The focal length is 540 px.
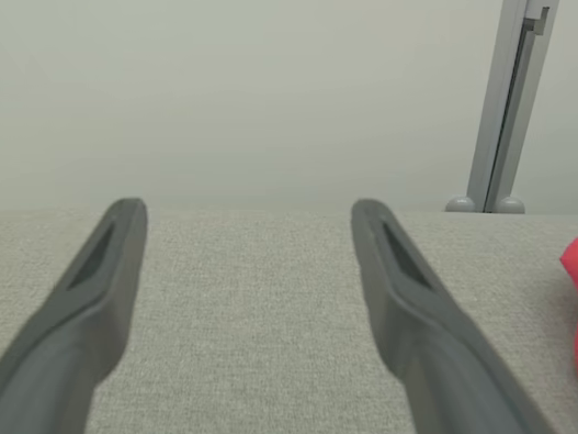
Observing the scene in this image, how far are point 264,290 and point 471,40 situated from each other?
1.588 feet

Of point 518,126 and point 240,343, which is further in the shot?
point 518,126

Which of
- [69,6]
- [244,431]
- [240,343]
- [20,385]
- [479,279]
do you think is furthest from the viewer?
[69,6]

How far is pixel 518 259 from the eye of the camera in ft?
1.317

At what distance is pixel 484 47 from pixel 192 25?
0.373m

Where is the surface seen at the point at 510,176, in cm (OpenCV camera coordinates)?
(31.4, -5.8, 76.9)

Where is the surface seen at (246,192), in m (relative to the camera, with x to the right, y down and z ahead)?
(-0.061, -0.035, 0.777)

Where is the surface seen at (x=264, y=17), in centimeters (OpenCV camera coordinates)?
(-2.9, -25.2, 66.1)

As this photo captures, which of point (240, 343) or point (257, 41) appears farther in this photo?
point (257, 41)

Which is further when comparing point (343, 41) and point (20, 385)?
point (343, 41)

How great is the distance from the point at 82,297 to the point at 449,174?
0.737 meters

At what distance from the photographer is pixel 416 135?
2.416 feet

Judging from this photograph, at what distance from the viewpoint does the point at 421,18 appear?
66.1 centimetres

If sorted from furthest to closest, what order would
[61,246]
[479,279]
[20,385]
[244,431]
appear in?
[61,246], [479,279], [244,431], [20,385]

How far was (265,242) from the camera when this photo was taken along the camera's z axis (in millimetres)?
425

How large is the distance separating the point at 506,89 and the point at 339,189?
0.258 meters

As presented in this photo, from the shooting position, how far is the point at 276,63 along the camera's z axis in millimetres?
689

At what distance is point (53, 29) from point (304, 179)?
1.288ft

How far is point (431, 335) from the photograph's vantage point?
0.253ft

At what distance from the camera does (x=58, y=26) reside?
2.186 feet

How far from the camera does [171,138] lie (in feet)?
2.428

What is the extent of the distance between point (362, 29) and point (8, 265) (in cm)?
49.2

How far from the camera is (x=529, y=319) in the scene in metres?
0.335
